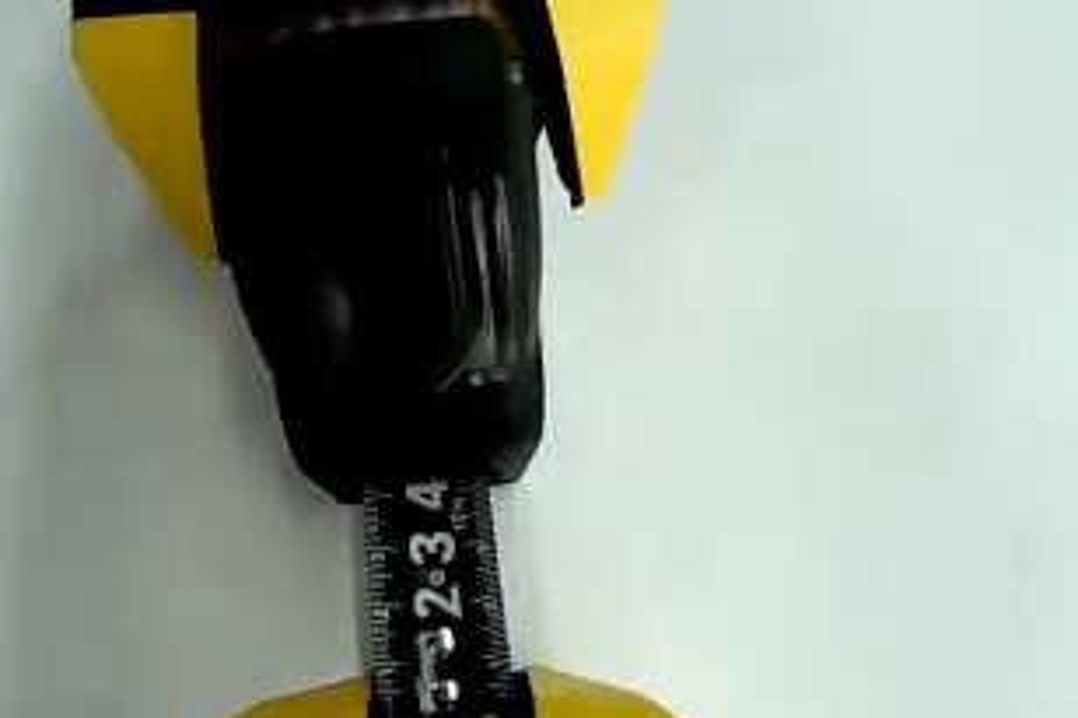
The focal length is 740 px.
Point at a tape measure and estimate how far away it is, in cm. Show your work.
Pixel: (435, 625)
Opposite edges: (367, 614), (502, 596)
Size in the image = sqrt((502 - 367)**2 + (614 - 596)**2) = 136 px
Physical size ~ 2.2 cm
Distance = focal length * physical size / size in the image = 740 * 2.2 / 136 = 12.0 cm
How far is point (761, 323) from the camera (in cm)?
15.6
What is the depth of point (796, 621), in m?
0.13
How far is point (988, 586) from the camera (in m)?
0.12
